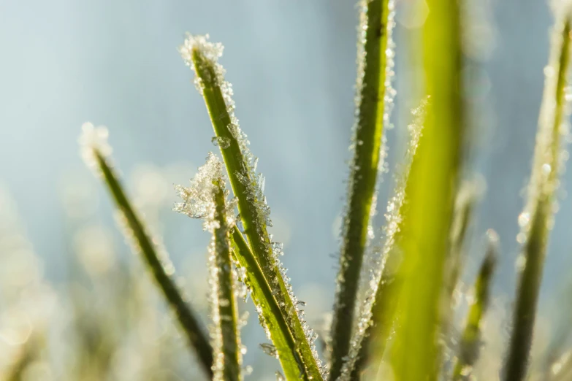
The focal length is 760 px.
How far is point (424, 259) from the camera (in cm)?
5.1
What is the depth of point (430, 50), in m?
0.050
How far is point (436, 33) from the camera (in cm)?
5.0
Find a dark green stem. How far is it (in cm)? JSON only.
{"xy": [159, 269], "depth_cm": 8.2}
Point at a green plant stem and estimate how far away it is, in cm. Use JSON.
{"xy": [253, 208], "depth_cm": 7.9}
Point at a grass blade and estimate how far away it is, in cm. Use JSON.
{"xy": [386, 276], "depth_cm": 7.6}
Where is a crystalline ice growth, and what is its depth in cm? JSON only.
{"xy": [204, 194], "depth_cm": 8.2}
